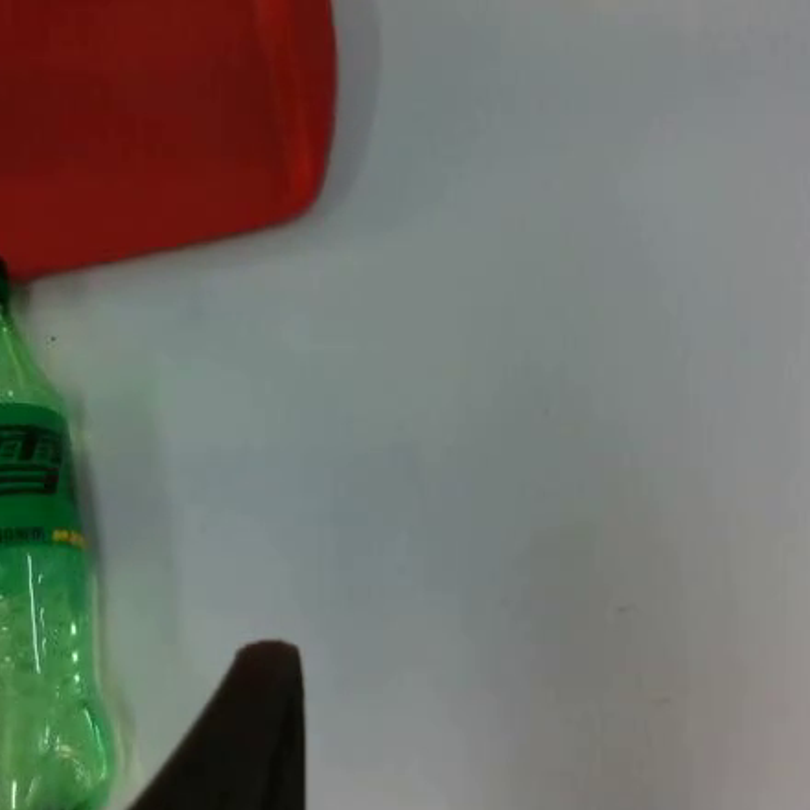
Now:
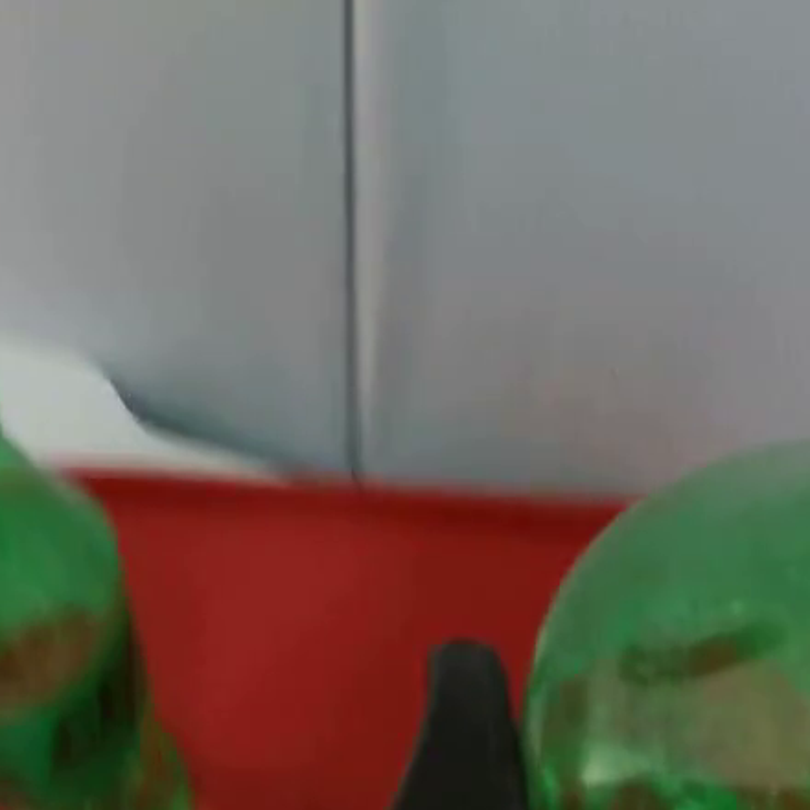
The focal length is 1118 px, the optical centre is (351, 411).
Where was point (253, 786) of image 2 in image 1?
out of view
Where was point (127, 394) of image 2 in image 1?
out of view
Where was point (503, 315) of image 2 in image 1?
out of view
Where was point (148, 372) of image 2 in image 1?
out of view
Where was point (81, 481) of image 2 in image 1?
out of view
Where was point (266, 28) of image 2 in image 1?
out of view
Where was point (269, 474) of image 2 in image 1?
out of view
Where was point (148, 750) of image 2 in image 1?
out of view
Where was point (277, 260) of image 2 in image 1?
out of view
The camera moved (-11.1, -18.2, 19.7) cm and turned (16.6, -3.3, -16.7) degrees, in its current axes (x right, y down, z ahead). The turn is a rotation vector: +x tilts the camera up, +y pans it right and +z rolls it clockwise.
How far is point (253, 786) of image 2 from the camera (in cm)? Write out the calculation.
Match in image 1: out of view, so can't triangulate
Estimated depth ≈ 41.9 cm
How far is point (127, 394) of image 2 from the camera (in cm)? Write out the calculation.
Match in image 1: out of view, so can't triangulate
Estimated depth ≈ 55.7 cm
